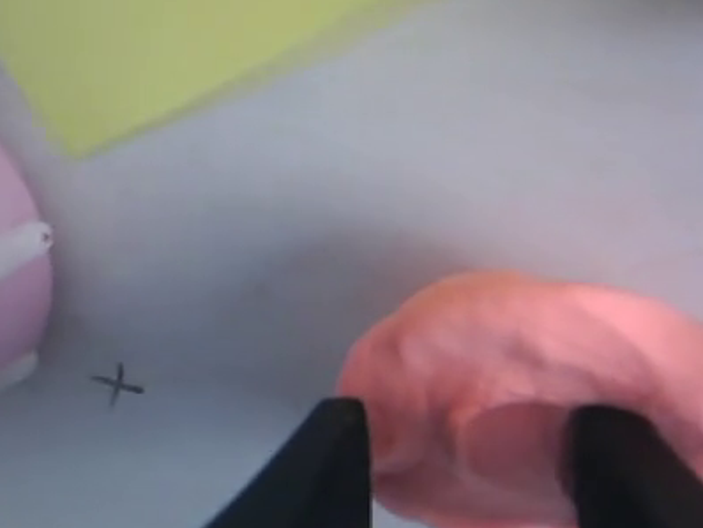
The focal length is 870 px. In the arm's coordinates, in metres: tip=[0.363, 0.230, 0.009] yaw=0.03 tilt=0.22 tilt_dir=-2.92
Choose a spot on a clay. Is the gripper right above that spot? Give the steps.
Clay: pixel (612, 362)
Going straight down, the gripper lands at: (478, 464)
Gap right in the picture ≈ 0.017 m
Gap up in the picture ≈ 0.018 m
Picture right, in the arm's axes = (cos(yaw), sin(yaw)) = (cos(0.03), sin(0.03)) = (1.000, 0.030)
Picture up, in the arm's axes = (-sin(yaw), cos(yaw)) = (-0.030, 1.000)
Move = gap right × picture right + gap up × picture up = 0.017 × (1.000, 0.030) + 0.018 × (-0.030, 1.000) = (0.016, 0.019) m
New position = tip + move = (0.363, 0.230) + (0.016, 0.019) = (0.379, 0.249) m
Length of the move = √(0.016² + 0.019²) = 0.025 m
Lined up (within 0.02 m)? 0.025 ≥ 0.02, so no
